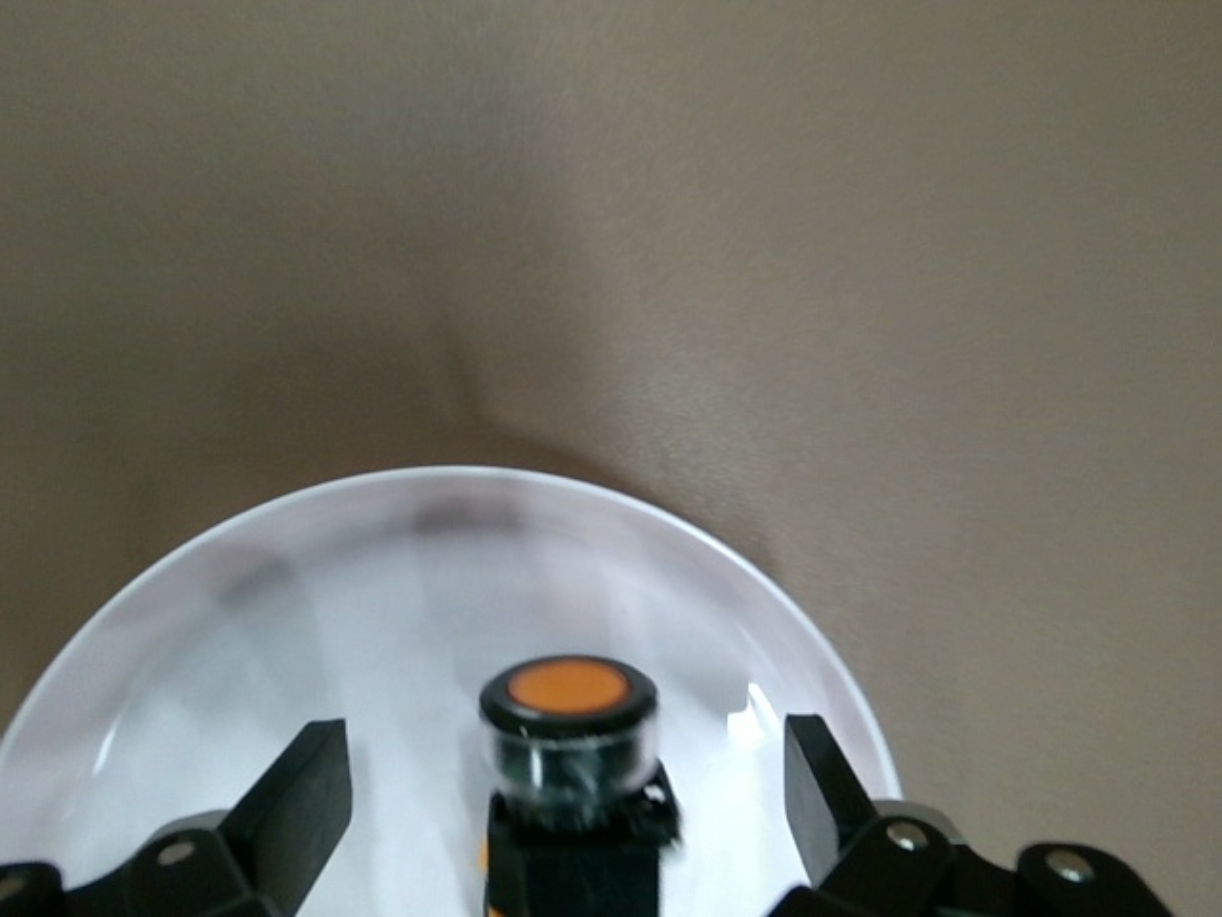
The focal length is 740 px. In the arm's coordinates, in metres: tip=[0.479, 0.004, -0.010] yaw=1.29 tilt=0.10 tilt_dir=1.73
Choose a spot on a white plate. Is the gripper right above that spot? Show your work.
White plate: pixel (363, 600)
Where the gripper would land: (567, 730)
Offset right in the image ≈ -0.039 m
Offset up in the image ≈ 0.035 m
Image right, in the arm's axes = (cos(yaw), sin(yaw)) = (cos(1.29), sin(1.29)) = (0.277, 0.961)
Image up, in the arm's axes = (-sin(yaw), cos(yaw)) = (-0.961, 0.277)
Move = offset right × image right + offset up × image up = -0.039 × (0.277, 0.961) + 0.035 × (-0.961, 0.277) = (-0.044, -0.028) m
Target = tip + move = (0.479, 0.004) + (-0.044, -0.028) = (0.435, -0.024) m
Length of the move = √((-0.044)² + (-0.028)²) = 0.052 m
Lined up (within 0.02 m)? 0.052 ≥ 0.02, so no
